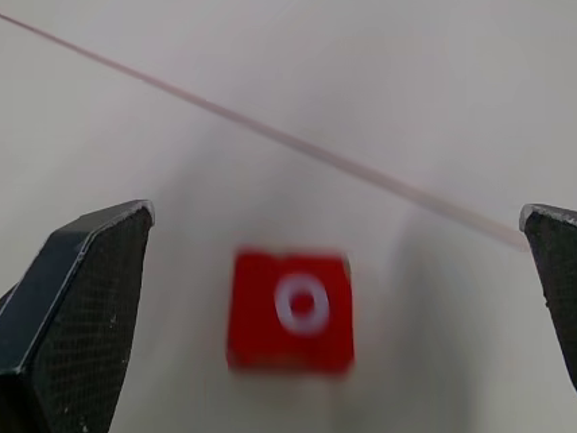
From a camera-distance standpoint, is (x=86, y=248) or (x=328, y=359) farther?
(x=328, y=359)

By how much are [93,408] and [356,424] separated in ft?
0.23

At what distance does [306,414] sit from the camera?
0.400 ft

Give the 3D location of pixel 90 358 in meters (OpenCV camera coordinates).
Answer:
(-0.027, 0.019, 0.071)

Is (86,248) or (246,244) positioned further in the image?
(246,244)

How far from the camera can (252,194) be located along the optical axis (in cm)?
15.8

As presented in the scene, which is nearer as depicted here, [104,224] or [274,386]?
[104,224]

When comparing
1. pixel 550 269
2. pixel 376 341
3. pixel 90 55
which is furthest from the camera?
pixel 90 55

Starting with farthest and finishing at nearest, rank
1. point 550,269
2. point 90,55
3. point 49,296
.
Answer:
point 90,55, point 550,269, point 49,296

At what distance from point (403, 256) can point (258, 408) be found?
0.191 feet

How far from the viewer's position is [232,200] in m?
0.16

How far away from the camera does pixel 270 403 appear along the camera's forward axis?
0.12 meters

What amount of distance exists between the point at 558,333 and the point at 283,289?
0.06m

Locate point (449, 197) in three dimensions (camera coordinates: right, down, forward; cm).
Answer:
(4.8, -0.6, 16.5)

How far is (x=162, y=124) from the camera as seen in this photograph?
0.567 feet

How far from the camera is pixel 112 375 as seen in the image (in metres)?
0.08

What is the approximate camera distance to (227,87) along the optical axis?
18.4cm

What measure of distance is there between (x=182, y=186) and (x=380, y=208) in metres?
0.06

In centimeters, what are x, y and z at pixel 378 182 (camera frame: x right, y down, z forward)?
(2.7, -1.1, 16.6)

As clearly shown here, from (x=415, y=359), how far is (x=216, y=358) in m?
0.05

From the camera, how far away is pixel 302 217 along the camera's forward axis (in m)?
0.15

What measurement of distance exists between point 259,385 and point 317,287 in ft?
0.09

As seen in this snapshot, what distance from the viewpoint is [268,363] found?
0.12 meters
